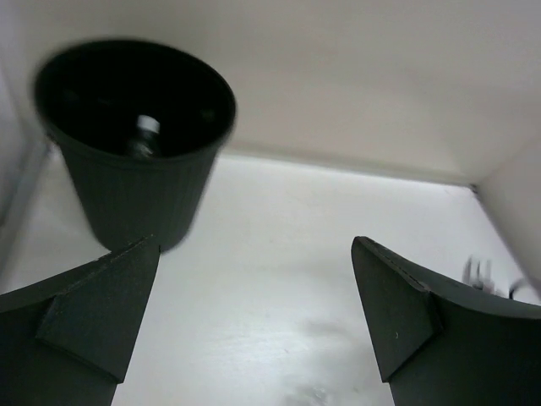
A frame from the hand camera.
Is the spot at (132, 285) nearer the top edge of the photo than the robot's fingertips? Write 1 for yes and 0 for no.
0.

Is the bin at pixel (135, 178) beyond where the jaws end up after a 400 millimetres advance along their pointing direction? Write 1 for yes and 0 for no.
0

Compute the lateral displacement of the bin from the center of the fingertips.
Left 145 millimetres.

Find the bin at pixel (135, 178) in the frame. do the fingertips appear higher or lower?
Lower.

